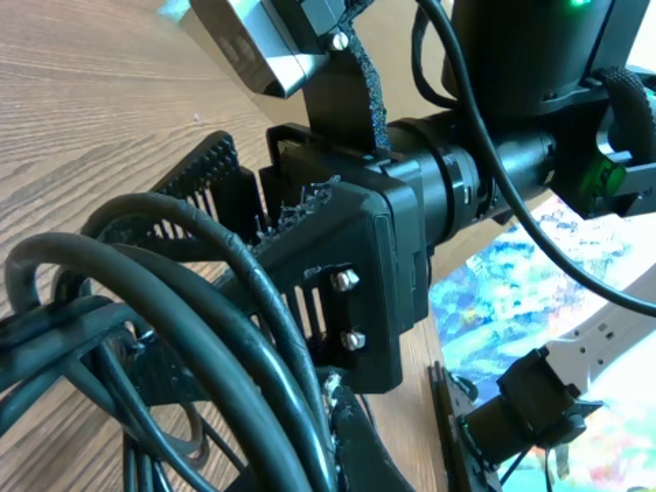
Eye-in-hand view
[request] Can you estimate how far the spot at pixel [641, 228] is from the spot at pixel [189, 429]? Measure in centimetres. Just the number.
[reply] 99.3
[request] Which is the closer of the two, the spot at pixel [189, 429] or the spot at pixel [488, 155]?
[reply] spot at pixel [488, 155]
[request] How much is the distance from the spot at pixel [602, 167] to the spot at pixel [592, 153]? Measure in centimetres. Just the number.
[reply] 0.8
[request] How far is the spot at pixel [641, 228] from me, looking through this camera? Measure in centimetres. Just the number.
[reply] 91.6
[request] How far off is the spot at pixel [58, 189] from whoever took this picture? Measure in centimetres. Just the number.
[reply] 31.9
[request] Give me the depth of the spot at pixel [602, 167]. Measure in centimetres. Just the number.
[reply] 19.9
